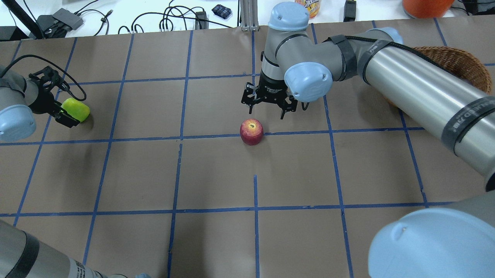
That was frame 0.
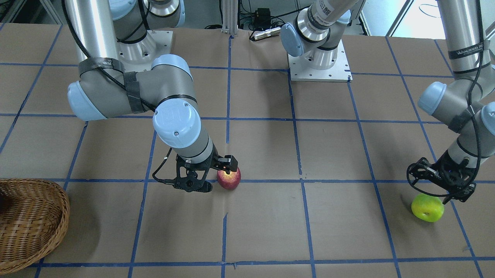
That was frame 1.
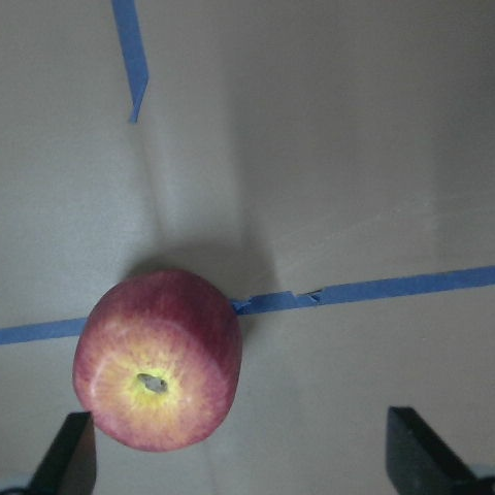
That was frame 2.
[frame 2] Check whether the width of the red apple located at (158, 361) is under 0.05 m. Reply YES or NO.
NO.

